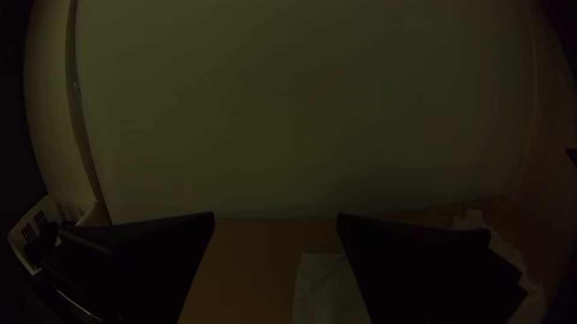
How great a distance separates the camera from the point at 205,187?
0.475 metres

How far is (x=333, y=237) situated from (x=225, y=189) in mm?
271

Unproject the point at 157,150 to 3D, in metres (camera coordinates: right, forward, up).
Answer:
(-0.276, 0.429, 0.032)

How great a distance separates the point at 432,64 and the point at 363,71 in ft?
0.642

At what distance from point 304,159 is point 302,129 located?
0.069 meters

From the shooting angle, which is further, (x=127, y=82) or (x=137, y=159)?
(x=137, y=159)

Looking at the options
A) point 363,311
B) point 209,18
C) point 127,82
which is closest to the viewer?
point 363,311

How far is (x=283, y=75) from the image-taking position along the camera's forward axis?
36.6 centimetres

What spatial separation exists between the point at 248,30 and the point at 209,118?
0.628 ft

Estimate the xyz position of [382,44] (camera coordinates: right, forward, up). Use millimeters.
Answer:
(217, 329, 246)

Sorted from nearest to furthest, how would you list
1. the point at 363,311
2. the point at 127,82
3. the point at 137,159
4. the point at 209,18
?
the point at 363,311, the point at 209,18, the point at 127,82, the point at 137,159

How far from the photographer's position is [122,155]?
16.96 inches

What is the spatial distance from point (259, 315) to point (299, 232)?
0.727ft

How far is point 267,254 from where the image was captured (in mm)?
399

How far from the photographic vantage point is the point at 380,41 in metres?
0.326

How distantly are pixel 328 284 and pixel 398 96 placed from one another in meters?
0.407

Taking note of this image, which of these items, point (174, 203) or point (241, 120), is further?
point (174, 203)

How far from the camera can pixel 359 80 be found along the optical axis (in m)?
0.367

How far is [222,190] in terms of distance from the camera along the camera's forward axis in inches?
18.85

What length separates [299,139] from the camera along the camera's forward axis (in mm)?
424

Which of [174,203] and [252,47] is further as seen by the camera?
[174,203]

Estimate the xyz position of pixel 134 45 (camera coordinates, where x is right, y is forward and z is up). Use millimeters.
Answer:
(-303, 316, 259)

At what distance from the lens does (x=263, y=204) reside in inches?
19.60
